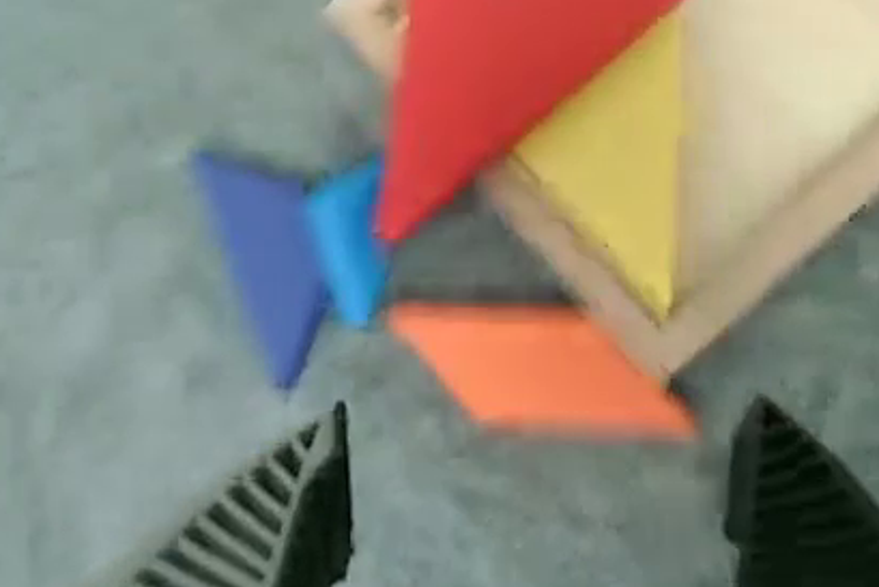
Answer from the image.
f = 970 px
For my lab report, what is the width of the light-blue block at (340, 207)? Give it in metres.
0.015 metres.

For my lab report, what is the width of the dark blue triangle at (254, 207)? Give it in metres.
0.021 metres.

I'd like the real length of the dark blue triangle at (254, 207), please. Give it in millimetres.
50 millimetres.

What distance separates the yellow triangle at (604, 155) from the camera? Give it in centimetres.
22.6 centimetres.

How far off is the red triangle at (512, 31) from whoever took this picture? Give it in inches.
8.9 inches.

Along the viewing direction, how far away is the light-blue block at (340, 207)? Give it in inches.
9.2 inches.

